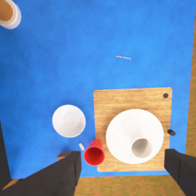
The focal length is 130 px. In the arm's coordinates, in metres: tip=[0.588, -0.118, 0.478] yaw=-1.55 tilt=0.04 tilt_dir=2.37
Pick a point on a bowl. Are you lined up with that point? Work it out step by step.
Bowl: at (68, 121)
Spot straight below the gripper: (109, 108)
Error right in the picture ≈ -0.165 m
Error up in the picture ≈ -0.049 m
Picture right, in the arm's axes = (cos(yaw), sin(yaw)) = (cos(-1.55), sin(-1.55)) = (0.021, -1.000)
Picture up, in the arm's axes = (-sin(yaw), cos(yaw)) = (1.000, 0.021)
Move = error right × picture right + error up × picture up = -0.165 × (0.021, -1.000) + (-0.049) × (1.000, 0.021) = (-0.052, 0.164) m
Goal = tip + move = (0.588, -0.118) + (-0.052, 0.164) = (0.536, 0.046) m
Distance to move = √((-0.052)² + 0.164²) = 0.172 m
Lined up (within 0.02 m)? 0.172 ≥ 0.02, so no
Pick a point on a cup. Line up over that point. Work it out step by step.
Cup: at (95, 153)
Spot straight below the gripper: (109, 108)
Error right in the picture ≈ -0.061 m
Error up in the picture ≈ -0.174 m
Picture right, in the arm's axes = (cos(yaw), sin(yaw)) = (cos(-1.55), sin(-1.55)) = (0.021, -1.000)
Picture up, in the arm's axes = (-sin(yaw), cos(yaw)) = (1.000, 0.021)
Move = error right × picture right + error up × picture up = -0.061 × (0.021, -1.000) + (-0.174) × (1.000, 0.021) = (-0.175, 0.057) m
Goal = tip + move = (0.588, -0.118) + (-0.175, 0.057) = (0.413, -0.061) m
Distance to move = √((-0.175)² + 0.057²) = 0.184 m
Lined up to begin with (within 0.02 m)? 0.184 ≥ 0.02, so no
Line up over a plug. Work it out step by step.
Plug: at (81, 146)
Spot straight below the gripper: (109, 108)
Error right in the picture ≈ -0.118 m
Error up in the picture ≈ -0.159 m
Picture right, in the arm's axes = (cos(yaw), sin(yaw)) = (cos(-1.55), sin(-1.55)) = (0.021, -1.000)
Picture up, in the arm's axes = (-sin(yaw), cos(yaw)) = (1.000, 0.021)
Move = error right × picture right + error up × picture up = -0.118 × (0.021, -1.000) + (-0.159) × (1.000, 0.021) = (-0.161, 0.115) m
Goal = tip + move = (0.588, -0.118) + (-0.161, 0.115) = (0.427, -0.003) m
Distance to move = √((-0.161)² + 0.115²) = 0.198 m
Lined up to begin with (within 0.02 m)? 0.198 ≥ 0.02, so no
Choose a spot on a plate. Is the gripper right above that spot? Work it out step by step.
Plate: at (131, 126)
Spot straight below the gripper: (109, 108)
Error right in the picture ≈ 0.086 m
Error up in the picture ≈ -0.075 m
Picture right, in the arm's axes = (cos(yaw), sin(yaw)) = (cos(-1.55), sin(-1.55)) = (0.021, -1.000)
Picture up, in the arm's axes = (-sin(yaw), cos(yaw)) = (1.000, 0.021)
Move = error right × picture right + error up × picture up = 0.086 × (0.021, -1.000) + (-0.075) × (1.000, 0.021) = (-0.073, -0.088) m
Goal = tip + move = (0.588, -0.118) + (-0.073, -0.088) = (0.515, -0.206) m
Distance to move = √((-0.073)² + (-0.088)²) = 0.114 m
Lined up (within 0.02 m)? 0.114 ≥ 0.02, so no
